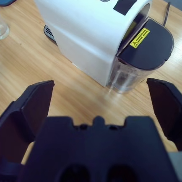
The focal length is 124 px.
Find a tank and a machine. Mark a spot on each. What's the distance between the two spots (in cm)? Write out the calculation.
Tank: at (141, 51), depth ≈ 20.4 cm
Machine: at (86, 27), depth ≈ 19.8 cm
Offset in the image plane ≈ 9.6 cm
Depth offset = 20.4 - 19.8 = 0.6 cm
Straight-line distance = √(offset in the image plane² + depth offset²) = √(9.6² + 0.6²) = 9.6 cm
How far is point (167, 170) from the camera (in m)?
0.039
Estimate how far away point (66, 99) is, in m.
0.345
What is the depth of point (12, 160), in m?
0.068
